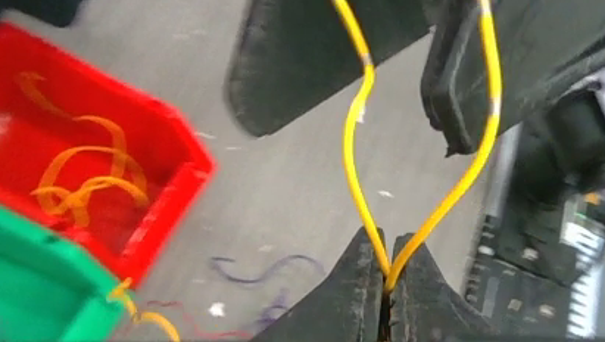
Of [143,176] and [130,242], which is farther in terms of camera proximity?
[143,176]

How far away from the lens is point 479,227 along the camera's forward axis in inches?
23.60

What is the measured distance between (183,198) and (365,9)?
37.3 cm

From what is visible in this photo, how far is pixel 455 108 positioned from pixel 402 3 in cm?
8.2

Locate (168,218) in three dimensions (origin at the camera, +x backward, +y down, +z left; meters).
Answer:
(-0.498, 0.036, 0.098)

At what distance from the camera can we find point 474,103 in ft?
0.301

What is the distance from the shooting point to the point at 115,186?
53.5cm

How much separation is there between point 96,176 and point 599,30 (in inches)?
18.87

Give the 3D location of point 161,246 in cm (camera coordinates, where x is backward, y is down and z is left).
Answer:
(-49.5, 5.6, 10.3)

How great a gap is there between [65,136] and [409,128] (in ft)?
1.017

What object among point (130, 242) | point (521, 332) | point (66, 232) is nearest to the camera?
point (66, 232)

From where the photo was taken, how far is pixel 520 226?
23.71 inches

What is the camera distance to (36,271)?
19.17 inches

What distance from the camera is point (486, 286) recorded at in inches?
22.59

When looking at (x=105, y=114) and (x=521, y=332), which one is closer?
(x=105, y=114)

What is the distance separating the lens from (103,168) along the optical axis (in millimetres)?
540

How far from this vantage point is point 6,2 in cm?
38.5

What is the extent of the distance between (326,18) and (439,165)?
19.24 inches

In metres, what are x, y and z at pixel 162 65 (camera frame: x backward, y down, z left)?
(-0.598, -0.096, 0.123)

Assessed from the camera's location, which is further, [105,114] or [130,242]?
[105,114]

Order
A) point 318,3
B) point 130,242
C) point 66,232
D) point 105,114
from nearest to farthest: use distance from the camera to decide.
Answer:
1. point 318,3
2. point 66,232
3. point 130,242
4. point 105,114

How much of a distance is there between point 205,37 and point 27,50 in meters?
0.169

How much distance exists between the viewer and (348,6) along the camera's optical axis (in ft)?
0.506
